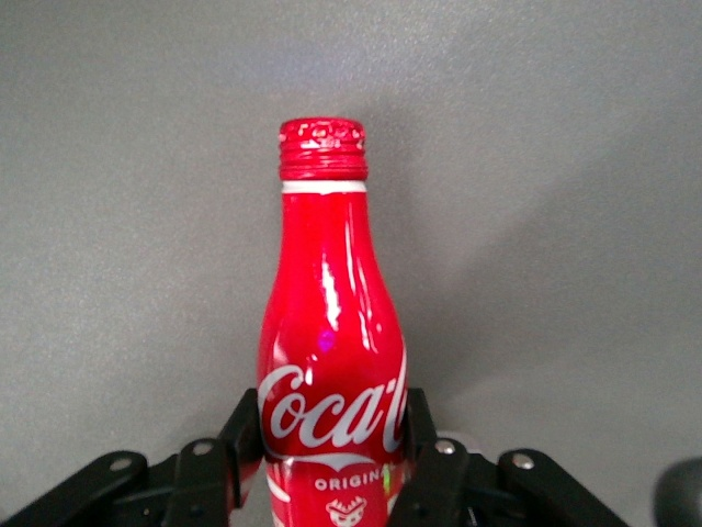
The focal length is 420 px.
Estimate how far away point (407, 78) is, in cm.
15.8
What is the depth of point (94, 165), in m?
0.161
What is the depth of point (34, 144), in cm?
16.0
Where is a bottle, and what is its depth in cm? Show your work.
Location: (332, 361)
Endpoints: (263, 322), (397, 322)
Size in the image = 397 − 263 = 134 px
Real size ≈ 4.3 cm
Depth = focal length × real size ÷ size in the image = 420 × 4.3 ÷ 134 = 13.5 cm
